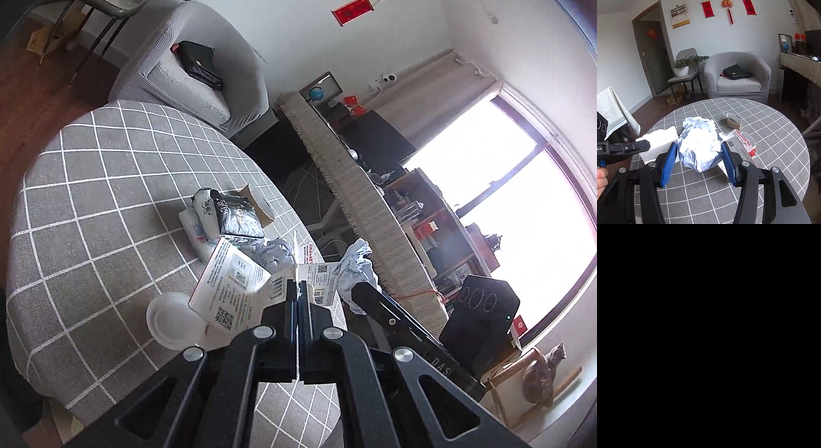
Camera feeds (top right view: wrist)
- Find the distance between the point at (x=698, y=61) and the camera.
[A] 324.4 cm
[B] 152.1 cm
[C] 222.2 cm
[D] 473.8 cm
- [B]
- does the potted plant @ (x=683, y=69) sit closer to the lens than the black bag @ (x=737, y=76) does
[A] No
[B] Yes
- [A]
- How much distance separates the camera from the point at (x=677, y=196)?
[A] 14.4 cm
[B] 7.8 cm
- [A]
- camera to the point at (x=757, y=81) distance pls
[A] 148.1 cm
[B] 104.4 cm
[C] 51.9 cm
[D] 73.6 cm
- [B]
